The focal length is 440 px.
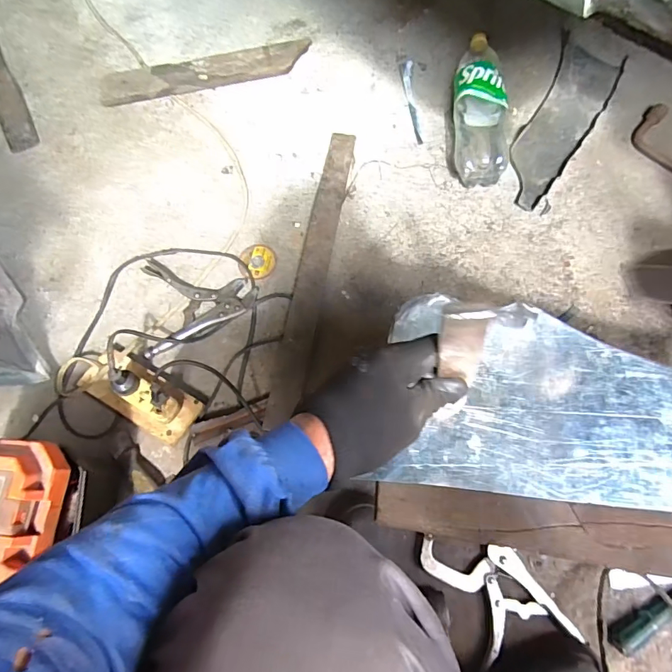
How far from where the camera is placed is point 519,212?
32.87 inches

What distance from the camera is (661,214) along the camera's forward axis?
0.832 m

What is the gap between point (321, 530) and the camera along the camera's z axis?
0.819ft

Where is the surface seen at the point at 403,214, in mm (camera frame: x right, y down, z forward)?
(128, -233, 848)

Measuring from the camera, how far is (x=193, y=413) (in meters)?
0.722

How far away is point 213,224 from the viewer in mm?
845

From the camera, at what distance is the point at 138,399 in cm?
70.7

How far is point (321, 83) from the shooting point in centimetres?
95.7

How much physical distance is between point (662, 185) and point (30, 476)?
44.17 inches

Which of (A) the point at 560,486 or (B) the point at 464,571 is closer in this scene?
(A) the point at 560,486

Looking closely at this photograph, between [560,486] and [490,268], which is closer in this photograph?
[560,486]

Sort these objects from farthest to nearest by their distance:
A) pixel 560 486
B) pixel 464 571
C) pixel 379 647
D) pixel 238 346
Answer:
pixel 238 346 → pixel 464 571 → pixel 560 486 → pixel 379 647

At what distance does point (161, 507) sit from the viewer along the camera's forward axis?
0.275m

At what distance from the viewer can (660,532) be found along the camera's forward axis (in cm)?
39.6

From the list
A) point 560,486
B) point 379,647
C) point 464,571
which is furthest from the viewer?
point 464,571

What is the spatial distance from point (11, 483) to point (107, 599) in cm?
34.9

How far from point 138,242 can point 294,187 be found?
31.7 centimetres

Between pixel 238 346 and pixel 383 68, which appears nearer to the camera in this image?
pixel 238 346

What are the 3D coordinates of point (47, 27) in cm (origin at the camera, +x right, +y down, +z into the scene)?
(-68.1, -72.8, 104.7)

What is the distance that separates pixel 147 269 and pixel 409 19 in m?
0.807

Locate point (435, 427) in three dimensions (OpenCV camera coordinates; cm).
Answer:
(9.6, 8.9, 43.1)

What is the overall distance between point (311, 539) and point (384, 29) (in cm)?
111.3

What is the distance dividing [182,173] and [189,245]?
160 millimetres
